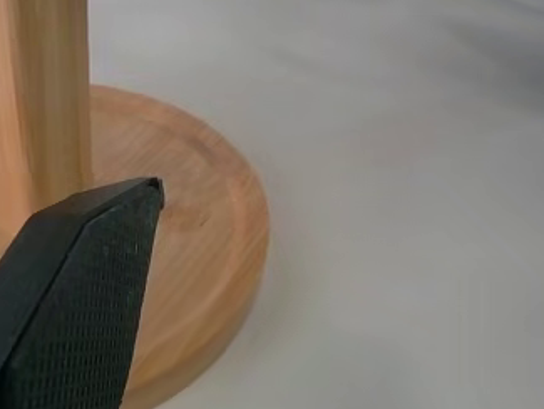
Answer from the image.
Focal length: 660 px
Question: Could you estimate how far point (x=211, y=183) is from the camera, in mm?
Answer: Approximately 210 mm.

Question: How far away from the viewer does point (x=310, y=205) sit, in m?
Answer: Point (x=310, y=205) sits about 0.230 m away.

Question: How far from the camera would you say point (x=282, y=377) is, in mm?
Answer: Point (x=282, y=377) sits about 179 mm away.

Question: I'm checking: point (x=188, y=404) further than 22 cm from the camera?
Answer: No.

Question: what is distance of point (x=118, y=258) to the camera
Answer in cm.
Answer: Looks like 8.7 cm.

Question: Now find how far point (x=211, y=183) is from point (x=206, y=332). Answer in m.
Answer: Straight line: 0.054 m.

